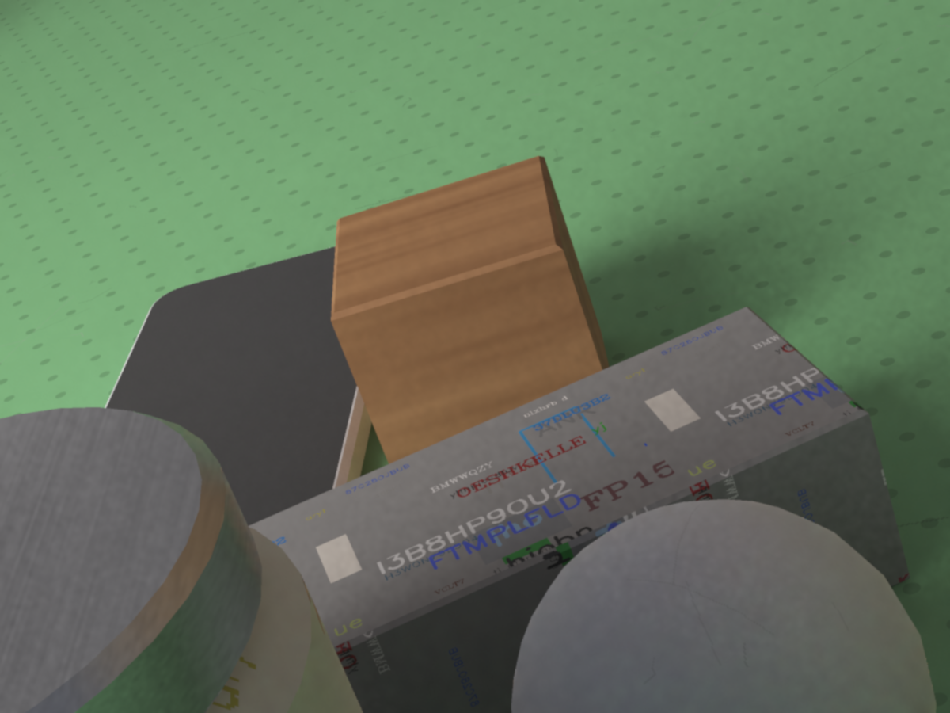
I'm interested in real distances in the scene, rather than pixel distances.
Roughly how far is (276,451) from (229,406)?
0.099ft

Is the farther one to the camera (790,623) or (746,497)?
(746,497)

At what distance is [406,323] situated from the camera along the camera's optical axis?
350 mm

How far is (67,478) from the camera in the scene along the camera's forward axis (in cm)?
20.8

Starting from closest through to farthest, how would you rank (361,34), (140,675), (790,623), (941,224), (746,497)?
(140,675), (790,623), (746,497), (941,224), (361,34)

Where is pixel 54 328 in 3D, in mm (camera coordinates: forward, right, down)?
(509, -118, -8)

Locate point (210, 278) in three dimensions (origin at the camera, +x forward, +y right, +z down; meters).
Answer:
(0.504, -0.073, -0.022)

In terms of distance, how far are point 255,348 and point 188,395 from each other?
0.021 meters

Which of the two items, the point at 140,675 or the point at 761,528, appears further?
the point at 761,528

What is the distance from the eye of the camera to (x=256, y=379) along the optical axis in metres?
0.423

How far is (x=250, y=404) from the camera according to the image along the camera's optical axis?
1.356 ft

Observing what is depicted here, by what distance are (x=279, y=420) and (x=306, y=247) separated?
4.28 inches

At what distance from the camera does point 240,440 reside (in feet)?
1.313

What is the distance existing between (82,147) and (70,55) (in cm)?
12.4

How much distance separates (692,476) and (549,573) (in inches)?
1.07

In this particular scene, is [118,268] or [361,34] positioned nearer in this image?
[118,268]

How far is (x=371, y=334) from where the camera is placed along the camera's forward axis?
351 millimetres

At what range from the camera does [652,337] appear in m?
0.399

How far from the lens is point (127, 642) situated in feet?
0.579

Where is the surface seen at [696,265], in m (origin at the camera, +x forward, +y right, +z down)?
(0.421, 0.051, -0.021)

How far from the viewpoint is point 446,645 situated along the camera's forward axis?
0.281m

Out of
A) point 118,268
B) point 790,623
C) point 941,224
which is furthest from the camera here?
point 118,268

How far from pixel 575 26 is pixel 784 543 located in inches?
14.86
